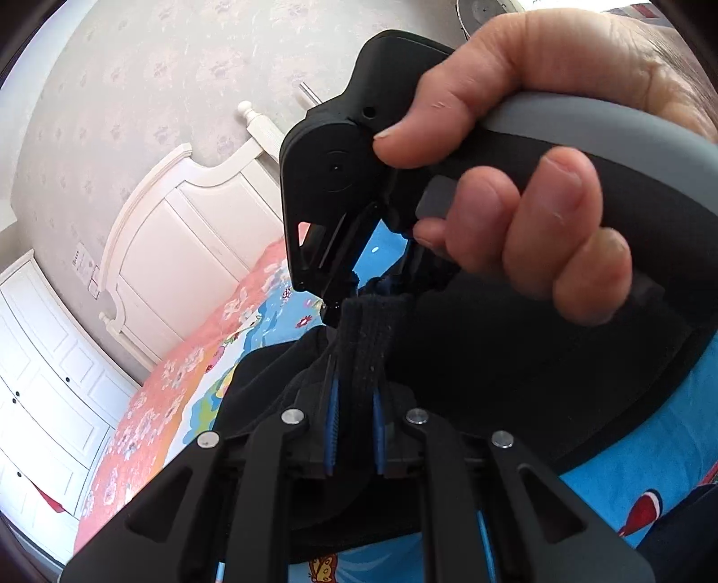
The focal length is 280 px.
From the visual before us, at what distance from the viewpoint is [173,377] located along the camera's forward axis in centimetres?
88.5

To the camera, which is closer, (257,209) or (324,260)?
(324,260)

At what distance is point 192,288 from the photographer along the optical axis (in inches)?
43.05

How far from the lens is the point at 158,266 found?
1.033 m

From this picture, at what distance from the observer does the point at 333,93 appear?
0.761 meters

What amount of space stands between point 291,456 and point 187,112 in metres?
1.191

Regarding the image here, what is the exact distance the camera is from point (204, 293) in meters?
1.106

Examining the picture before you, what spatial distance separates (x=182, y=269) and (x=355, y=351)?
1.240 meters

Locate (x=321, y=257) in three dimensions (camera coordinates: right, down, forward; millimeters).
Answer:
(-19, -20, 140)

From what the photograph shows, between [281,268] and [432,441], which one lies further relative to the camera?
[281,268]

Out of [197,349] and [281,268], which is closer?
[281,268]

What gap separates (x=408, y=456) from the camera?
0.200 ft

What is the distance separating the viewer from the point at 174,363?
3.353ft

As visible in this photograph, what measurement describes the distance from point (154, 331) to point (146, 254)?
1.587 feet

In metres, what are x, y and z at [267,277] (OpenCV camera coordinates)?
(-0.249, -0.051, 0.735)

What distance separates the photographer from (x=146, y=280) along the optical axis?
106.9 cm

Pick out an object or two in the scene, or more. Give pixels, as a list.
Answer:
- black pants (368,341)

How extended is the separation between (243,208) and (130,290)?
845 mm
